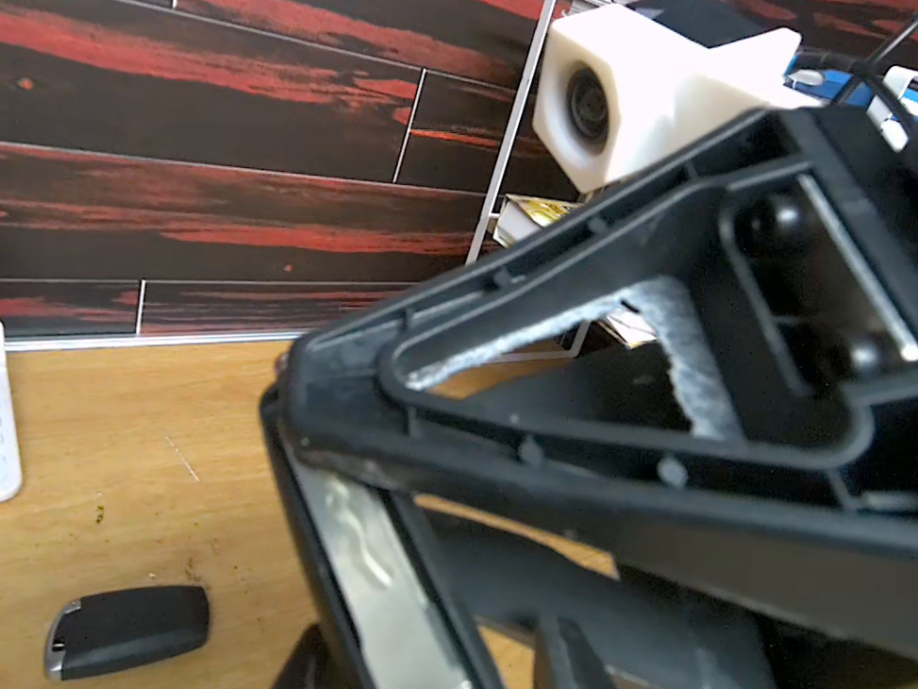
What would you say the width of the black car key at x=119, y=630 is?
approximately 3.8 cm

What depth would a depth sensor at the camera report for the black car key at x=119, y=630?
approximately 32.1 cm

